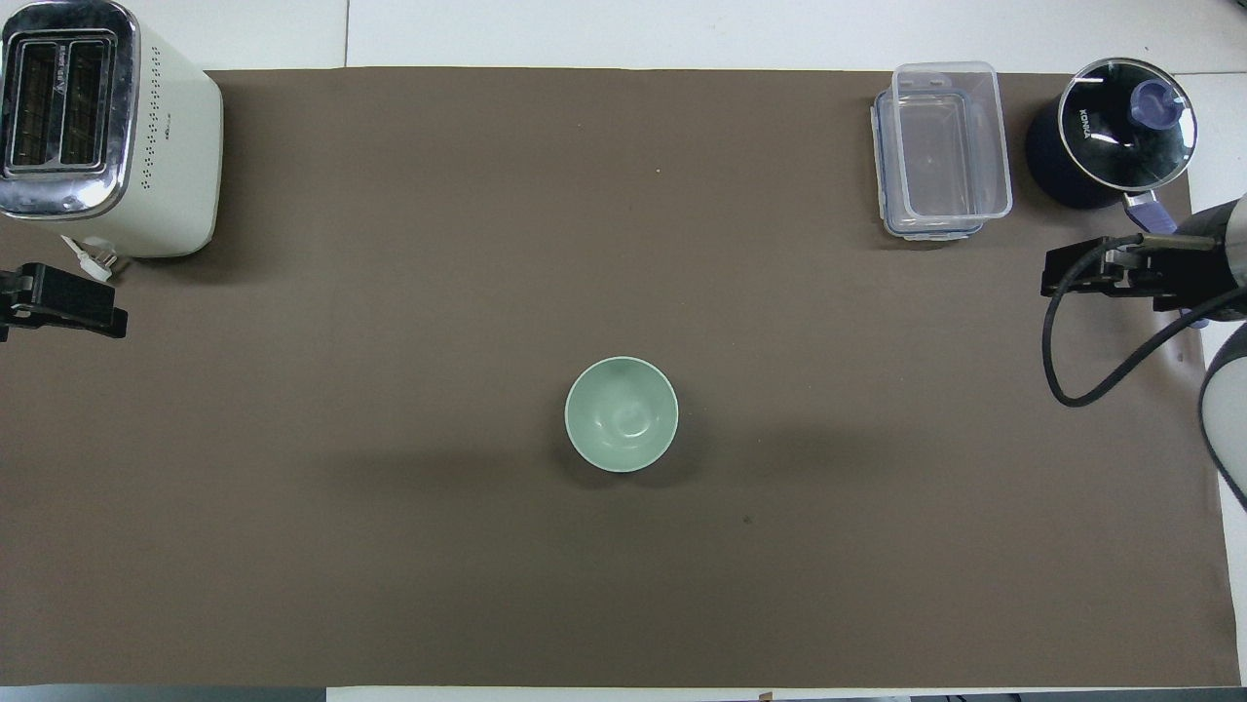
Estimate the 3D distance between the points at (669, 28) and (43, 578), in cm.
106.9
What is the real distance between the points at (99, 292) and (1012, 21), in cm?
108.3
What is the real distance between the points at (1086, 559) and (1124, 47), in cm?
68.8
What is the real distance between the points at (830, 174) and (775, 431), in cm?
34.8
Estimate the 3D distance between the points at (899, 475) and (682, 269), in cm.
37.9
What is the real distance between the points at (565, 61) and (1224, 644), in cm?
110.6
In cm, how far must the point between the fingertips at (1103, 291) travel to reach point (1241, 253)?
18.2
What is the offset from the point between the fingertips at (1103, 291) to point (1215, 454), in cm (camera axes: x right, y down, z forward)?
-12.3, 9.7, -24.2
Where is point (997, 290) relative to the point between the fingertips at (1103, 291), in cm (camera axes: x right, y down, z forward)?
9.3, -3.0, 32.2
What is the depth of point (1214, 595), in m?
0.818
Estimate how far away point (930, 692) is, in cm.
81.1
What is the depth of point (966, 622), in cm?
81.7
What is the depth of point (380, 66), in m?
0.902
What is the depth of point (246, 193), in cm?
88.4
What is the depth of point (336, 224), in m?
0.878
